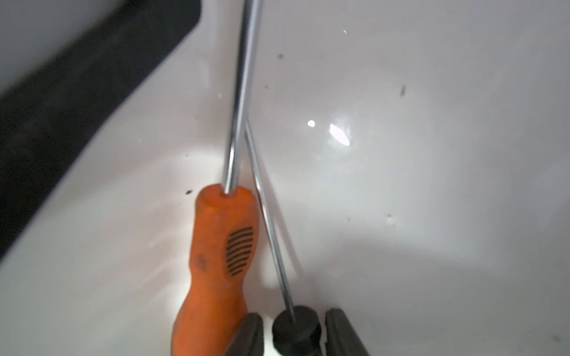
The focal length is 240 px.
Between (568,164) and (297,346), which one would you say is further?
(297,346)

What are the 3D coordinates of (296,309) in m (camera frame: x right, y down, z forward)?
(0.005, 0.050, 0.096)

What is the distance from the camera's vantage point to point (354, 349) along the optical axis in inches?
2.58

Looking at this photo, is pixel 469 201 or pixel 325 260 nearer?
pixel 469 201

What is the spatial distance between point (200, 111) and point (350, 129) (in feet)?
0.15

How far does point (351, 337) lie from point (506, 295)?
0.172ft

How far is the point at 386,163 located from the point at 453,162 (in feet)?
0.06

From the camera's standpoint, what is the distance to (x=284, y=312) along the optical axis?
96 millimetres

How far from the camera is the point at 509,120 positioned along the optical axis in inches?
2.38

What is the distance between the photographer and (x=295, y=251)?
0.301ft

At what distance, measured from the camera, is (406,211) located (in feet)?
0.25

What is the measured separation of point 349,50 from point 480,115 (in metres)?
0.04

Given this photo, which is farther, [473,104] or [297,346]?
[297,346]

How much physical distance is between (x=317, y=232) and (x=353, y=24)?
61 millimetres

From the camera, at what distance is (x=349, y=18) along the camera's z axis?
6.3cm

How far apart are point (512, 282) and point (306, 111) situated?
3.21 inches

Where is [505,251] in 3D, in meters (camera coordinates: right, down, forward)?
(0.067, 0.021, 0.070)

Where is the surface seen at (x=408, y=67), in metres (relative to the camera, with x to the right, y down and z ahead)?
(0.032, -0.027, 0.063)

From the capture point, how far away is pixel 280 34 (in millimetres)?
67

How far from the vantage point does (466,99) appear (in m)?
0.06

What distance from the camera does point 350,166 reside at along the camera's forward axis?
0.249 ft
